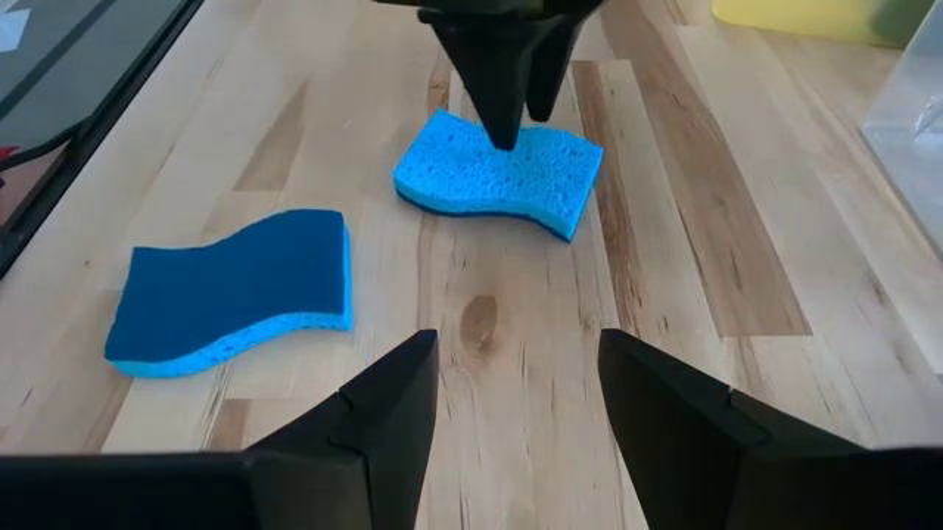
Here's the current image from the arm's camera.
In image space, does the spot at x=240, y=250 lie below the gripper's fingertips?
No.
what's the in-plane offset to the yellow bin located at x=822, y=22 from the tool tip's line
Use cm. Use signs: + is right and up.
(24.5, 10.1)
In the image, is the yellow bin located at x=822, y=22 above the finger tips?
Yes.
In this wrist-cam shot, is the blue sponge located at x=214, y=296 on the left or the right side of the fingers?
left
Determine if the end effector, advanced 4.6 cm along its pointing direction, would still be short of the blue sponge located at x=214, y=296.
Yes.
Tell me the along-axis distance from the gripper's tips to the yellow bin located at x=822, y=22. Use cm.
30.1
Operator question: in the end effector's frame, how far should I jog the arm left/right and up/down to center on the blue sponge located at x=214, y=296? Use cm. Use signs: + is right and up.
(-13.4, -3.5)
